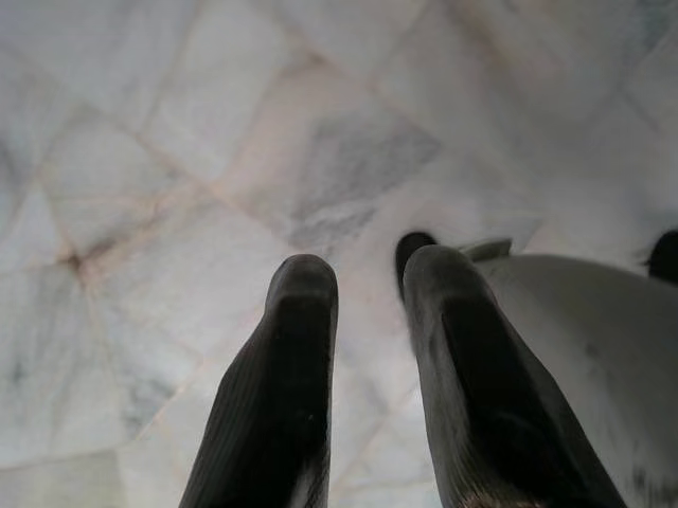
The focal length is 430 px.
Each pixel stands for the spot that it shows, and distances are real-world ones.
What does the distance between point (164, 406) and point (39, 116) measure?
1.584 feet

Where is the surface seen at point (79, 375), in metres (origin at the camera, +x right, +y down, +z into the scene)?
(-0.417, 0.195, 0.679)

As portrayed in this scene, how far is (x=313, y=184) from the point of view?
62.1cm

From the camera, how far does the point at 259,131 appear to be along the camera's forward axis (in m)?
0.62

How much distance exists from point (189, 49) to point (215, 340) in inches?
17.08

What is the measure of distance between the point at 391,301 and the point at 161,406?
0.40 meters

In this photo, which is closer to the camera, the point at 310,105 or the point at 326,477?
the point at 326,477

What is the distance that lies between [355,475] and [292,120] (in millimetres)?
540

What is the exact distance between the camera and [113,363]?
673 millimetres

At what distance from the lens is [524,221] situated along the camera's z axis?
600mm

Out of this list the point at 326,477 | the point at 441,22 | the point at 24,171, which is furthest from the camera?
the point at 24,171

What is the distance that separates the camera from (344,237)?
24.55 inches

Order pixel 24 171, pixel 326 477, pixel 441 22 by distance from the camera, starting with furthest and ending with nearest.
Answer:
pixel 24 171 → pixel 441 22 → pixel 326 477

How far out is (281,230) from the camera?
63.1 cm

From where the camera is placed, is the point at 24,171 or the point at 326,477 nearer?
the point at 326,477

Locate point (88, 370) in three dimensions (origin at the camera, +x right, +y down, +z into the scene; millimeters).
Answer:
(-402, 188, 678)

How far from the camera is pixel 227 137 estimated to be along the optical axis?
0.62 meters

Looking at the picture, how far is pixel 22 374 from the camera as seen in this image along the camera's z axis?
27.08 inches

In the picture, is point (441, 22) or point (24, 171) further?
point (24, 171)

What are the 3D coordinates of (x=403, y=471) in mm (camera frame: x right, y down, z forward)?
(92, 331, 645)

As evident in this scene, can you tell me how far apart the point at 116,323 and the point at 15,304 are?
169 mm

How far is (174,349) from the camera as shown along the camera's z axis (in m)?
0.66

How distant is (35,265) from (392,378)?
580mm
